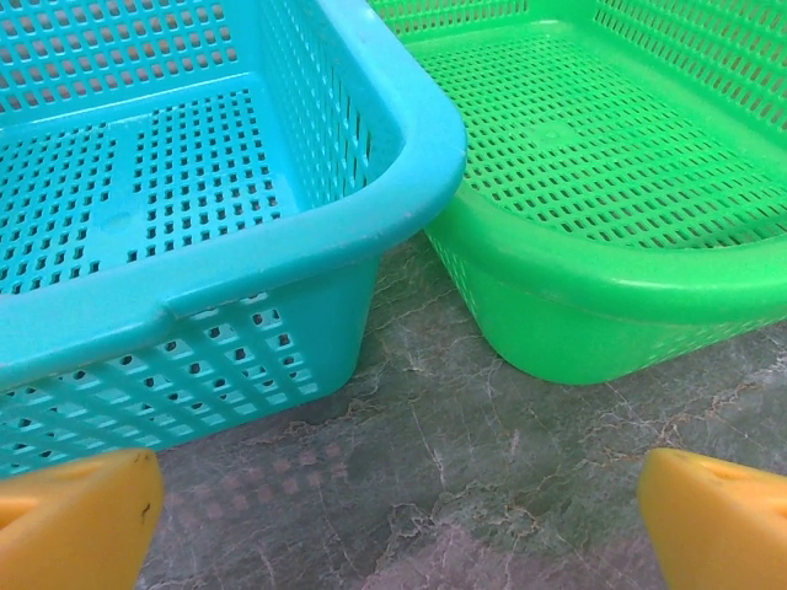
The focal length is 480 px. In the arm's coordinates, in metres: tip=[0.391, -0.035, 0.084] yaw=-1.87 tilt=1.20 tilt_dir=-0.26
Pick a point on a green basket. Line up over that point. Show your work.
Green basket: pixel (652, 234)
Where the gripper would land: (419, 562)
Error right in the picture ≈ 0.114 m
Error up in the picture ≈ 0.136 m
Picture right, in the arm's axes = (cos(yaw), sin(yaw)) = (cos(-1.87), sin(-1.87)) = (-0.295, -0.956)
Picture up, in the arm's axes = (-sin(yaw), cos(yaw)) = (0.956, -0.295)
Move = error right * picture right + error up * picture up = 0.114 * (-0.295, -0.956) + 0.136 * (0.956, -0.295) = (0.096, -0.149) m
Target = tip + move = (0.391, -0.035) + (0.096, -0.149) = (0.487, -0.184) m
Distance to move = sqrt(0.096^2 + (-0.149)^2) = 0.177 m
Already lined up (within 0.02 m)? 0.177 >= 0.02, so no
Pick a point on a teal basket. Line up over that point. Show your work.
Teal basket: pixel (217, 162)
Where the gripper would land: (419, 562)
Error right in the picture ≈ -0.114 m
Error up in the picture ≈ 0.209 m
Picture right, in the arm's axes = (cos(yaw), sin(yaw)) = (cos(-1.87), sin(-1.87)) = (-0.295, -0.956)
Picture up, in the arm's axes = (-sin(yaw), cos(yaw)) = (0.956, -0.295)
Move = error right * picture right + error up * picture up = -0.114 * (-0.295, -0.956) + 0.209 * (0.956, -0.295) = (0.233, 0.047) m
Target = tip + move = (0.391, -0.035) + (0.233, 0.047) = (0.624, 0.012) m
Distance to move = sqrt(0.233^2 + 0.047^2) = 0.238 m
Already lined up (within 0.02 m)? 0.238 >= 0.02, so no
